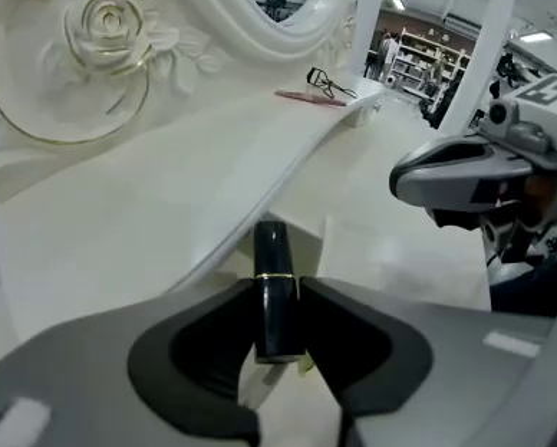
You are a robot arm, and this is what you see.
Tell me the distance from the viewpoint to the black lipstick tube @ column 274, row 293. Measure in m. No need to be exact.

0.11

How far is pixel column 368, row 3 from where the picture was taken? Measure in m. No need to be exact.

0.44

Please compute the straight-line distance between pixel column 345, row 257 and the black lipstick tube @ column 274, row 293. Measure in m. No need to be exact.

0.14

